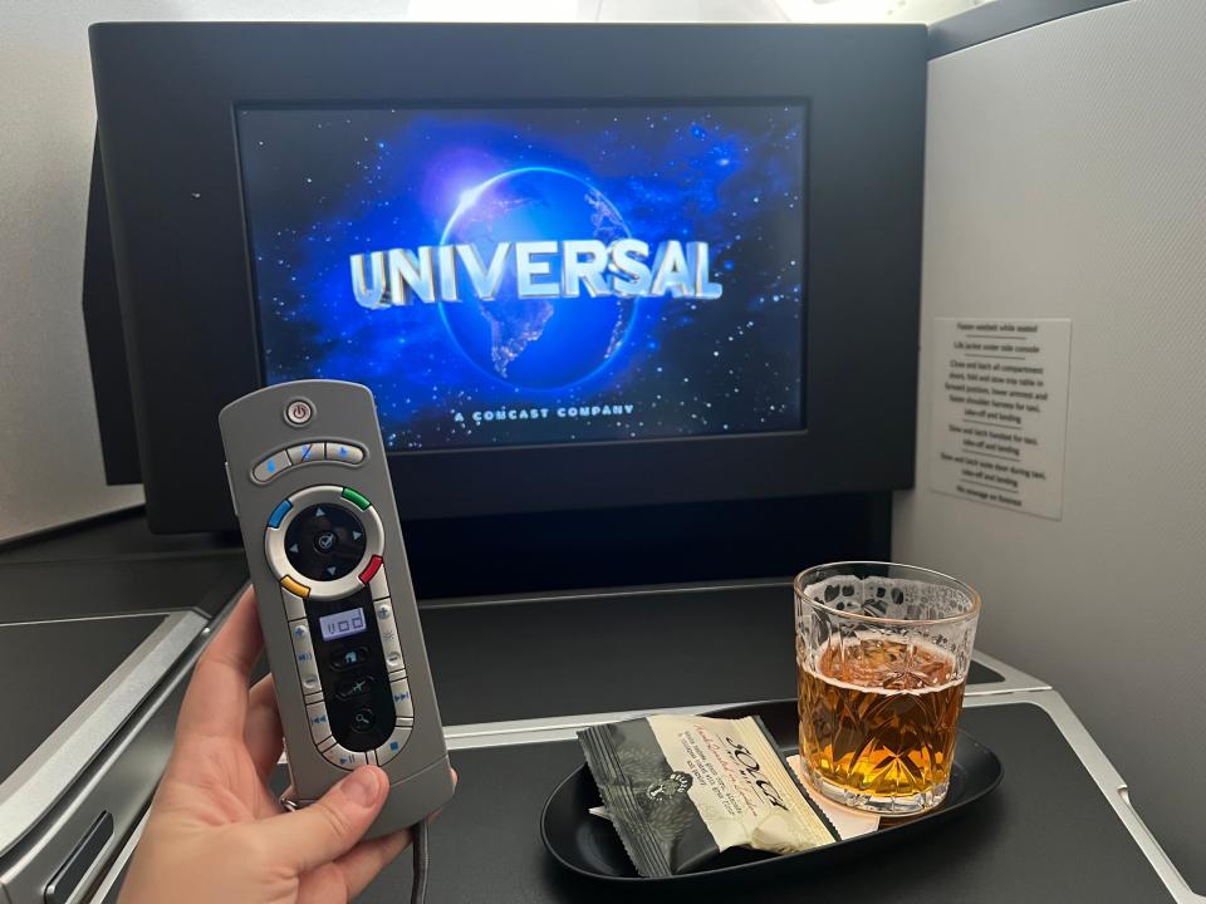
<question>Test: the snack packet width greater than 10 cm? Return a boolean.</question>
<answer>false</answer>
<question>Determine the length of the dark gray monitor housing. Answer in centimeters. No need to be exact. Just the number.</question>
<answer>51</answer>
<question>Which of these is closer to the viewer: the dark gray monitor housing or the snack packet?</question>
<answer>snack packet</answer>
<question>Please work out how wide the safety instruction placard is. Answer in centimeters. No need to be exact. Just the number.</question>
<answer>8</answer>
